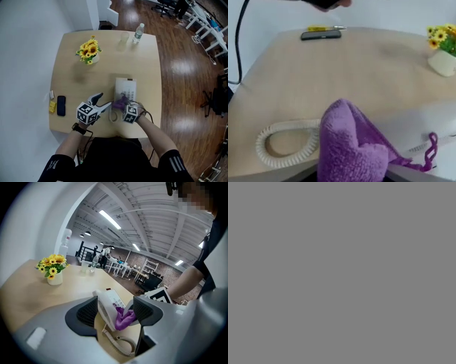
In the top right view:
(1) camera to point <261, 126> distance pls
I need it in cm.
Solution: About 18.2 cm.
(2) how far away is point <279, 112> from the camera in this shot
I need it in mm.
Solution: About 204 mm.
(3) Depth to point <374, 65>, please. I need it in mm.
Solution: About 320 mm.
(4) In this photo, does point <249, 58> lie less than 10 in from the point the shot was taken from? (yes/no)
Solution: No.
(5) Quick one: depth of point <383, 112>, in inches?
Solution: About 8.1 in.
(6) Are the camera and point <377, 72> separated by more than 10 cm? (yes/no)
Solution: Yes.
